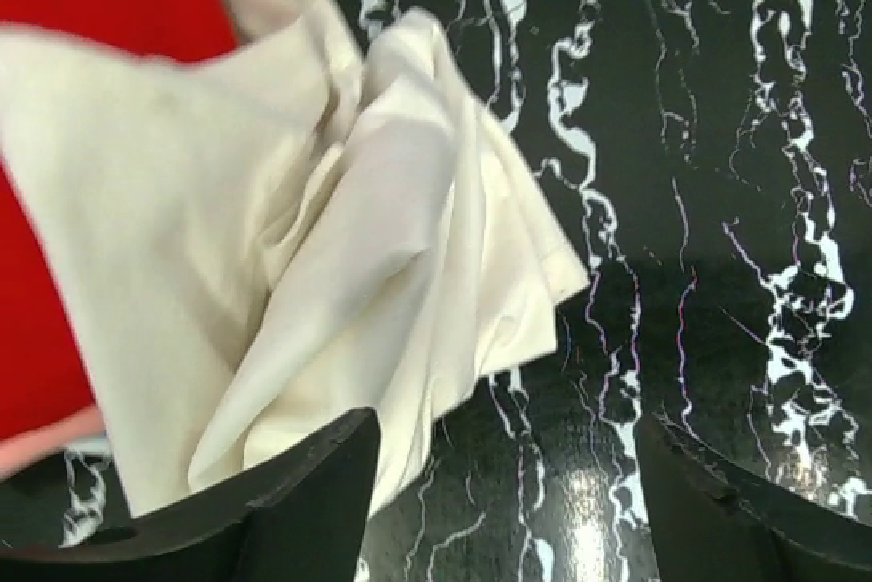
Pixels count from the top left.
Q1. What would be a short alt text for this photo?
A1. Crumpled cream cloth beside gripper fingers

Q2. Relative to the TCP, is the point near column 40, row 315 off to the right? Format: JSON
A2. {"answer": false}

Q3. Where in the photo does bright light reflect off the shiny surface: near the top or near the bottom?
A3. near the bottom

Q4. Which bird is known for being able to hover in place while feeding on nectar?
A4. The hummingbird can hover in place while feeding on nectar.

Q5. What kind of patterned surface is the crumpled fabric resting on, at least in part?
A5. a black marble-look surface

